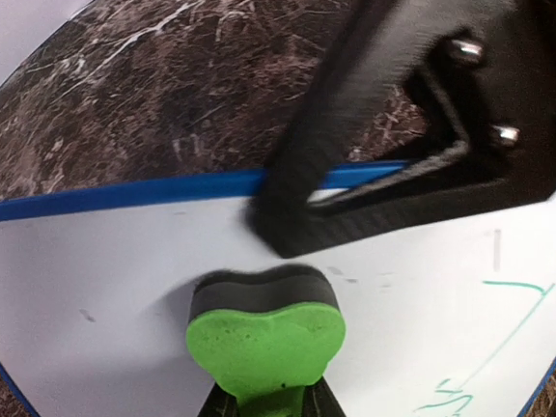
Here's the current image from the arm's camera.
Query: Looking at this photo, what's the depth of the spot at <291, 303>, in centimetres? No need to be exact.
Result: Roughly 7 cm.
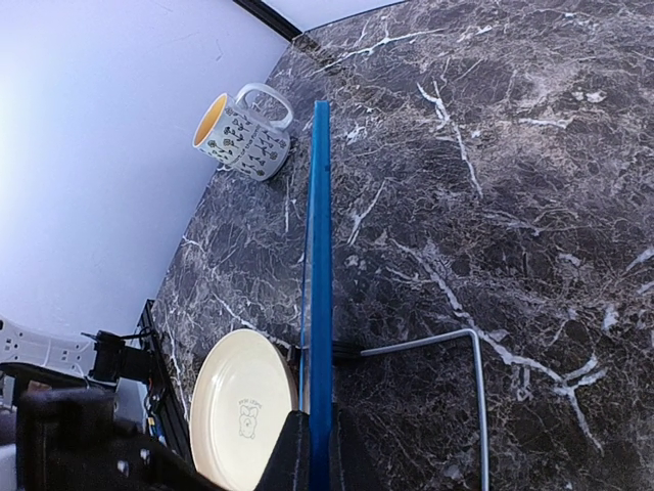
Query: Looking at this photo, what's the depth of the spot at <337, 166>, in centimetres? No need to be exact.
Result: Roughly 40 cm.
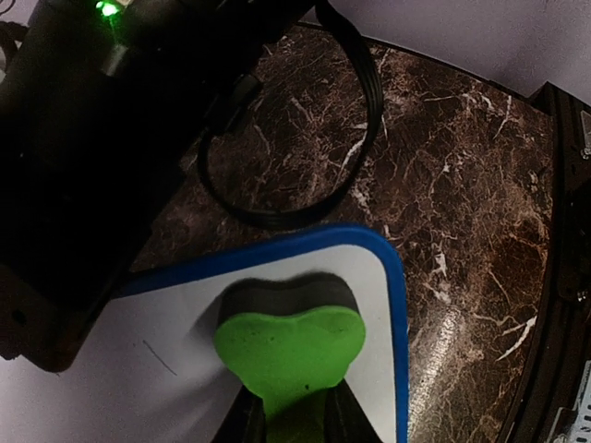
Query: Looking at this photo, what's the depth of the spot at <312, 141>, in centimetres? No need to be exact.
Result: Roughly 30 cm.
